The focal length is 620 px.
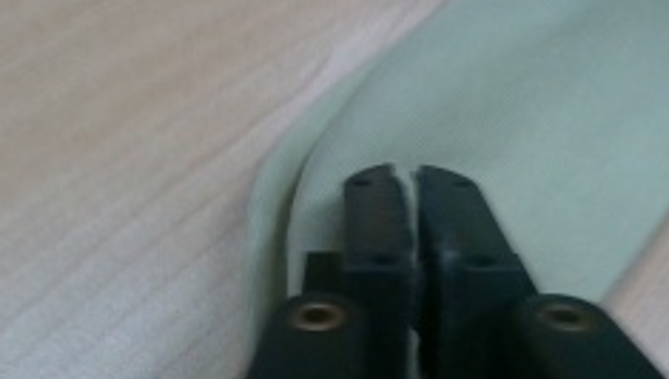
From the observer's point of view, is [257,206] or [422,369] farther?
[257,206]

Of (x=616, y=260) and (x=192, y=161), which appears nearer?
(x=616, y=260)

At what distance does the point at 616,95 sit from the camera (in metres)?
0.144

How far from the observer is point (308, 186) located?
12.6 cm

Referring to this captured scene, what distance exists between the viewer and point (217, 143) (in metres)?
0.150

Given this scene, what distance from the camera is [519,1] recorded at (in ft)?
0.530

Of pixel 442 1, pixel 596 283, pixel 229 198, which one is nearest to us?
pixel 596 283

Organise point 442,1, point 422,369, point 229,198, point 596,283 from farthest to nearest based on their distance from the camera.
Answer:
point 442,1 > point 229,198 > point 596,283 > point 422,369

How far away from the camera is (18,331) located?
0.130m

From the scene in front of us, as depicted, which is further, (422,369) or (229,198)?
(229,198)

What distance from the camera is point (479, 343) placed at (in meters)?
0.076

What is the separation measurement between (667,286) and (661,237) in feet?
0.036

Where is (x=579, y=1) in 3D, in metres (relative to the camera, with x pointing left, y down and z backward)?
(-0.064, -0.049, -0.161)

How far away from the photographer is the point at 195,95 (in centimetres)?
15.5

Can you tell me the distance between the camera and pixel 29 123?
5.97 inches

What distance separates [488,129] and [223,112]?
0.210ft

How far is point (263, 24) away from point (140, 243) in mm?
67

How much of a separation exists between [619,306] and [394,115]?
0.203 ft

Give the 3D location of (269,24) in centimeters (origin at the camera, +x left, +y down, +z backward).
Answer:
(1.7, -4.4, -16.5)

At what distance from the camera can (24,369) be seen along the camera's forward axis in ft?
0.416

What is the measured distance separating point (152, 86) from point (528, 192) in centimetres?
9.5

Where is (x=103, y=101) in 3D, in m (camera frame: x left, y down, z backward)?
(0.057, -0.022, -0.154)

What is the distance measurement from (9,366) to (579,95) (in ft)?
0.454
